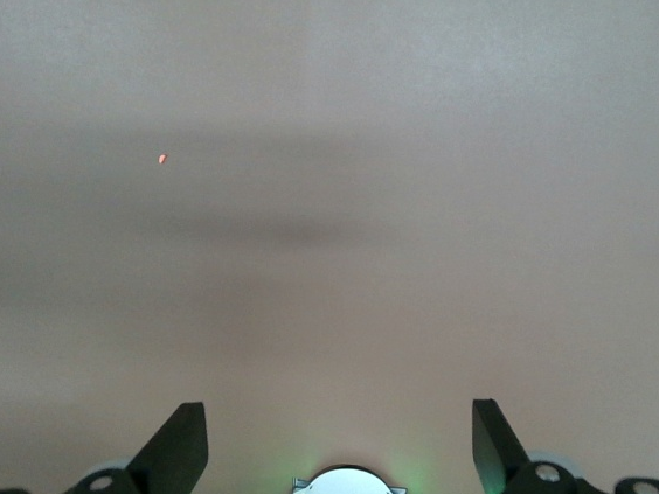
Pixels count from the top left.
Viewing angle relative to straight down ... 21°
